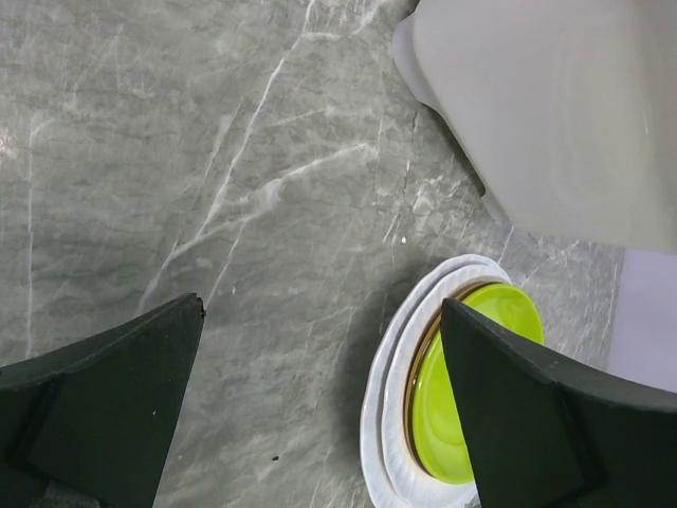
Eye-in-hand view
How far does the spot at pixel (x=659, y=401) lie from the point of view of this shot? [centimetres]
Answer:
6.0
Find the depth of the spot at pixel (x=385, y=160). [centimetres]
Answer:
29.5
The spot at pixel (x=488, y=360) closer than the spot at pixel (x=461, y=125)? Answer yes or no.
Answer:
Yes
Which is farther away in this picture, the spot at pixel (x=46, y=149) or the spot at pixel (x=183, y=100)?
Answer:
spot at pixel (x=183, y=100)
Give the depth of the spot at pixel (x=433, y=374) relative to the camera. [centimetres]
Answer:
27.2
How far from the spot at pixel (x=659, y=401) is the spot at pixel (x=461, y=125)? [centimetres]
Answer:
26.7
